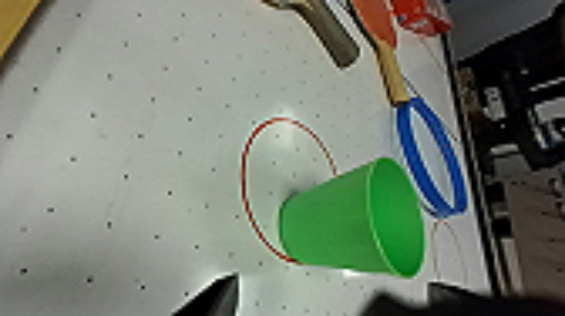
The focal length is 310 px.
Q: I'd like the distance from the camera to the spot at pixel x=358, y=31. Round it.
A: 45 cm
Q: The spot at pixel x=18, y=277 is how far from the camera? Round it.
A: 13 cm
Q: Depth estimate for the green plastic cup at x=354, y=220, please. Round it.
A: 18 cm
Q: Tell me how far into the scene the spot at pixel x=35, y=92 sits, measured from the camera. Round it.
A: 15 cm
Q: So how far away from us is the spot at pixel x=472, y=189 in this picture? Round it.
A: 66 cm
Q: Let me know the depth of the spot at pixel x=89, y=15. Round it.
A: 17 cm
Q: Say which is more distant from the camera: the spot at pixel x=324, y=68 or the spot at pixel x=237, y=166.
A: The spot at pixel x=324, y=68
Q: From the green plastic cup at x=354, y=220, how far is the spot at pixel x=237, y=166? Round it.
A: 9 cm
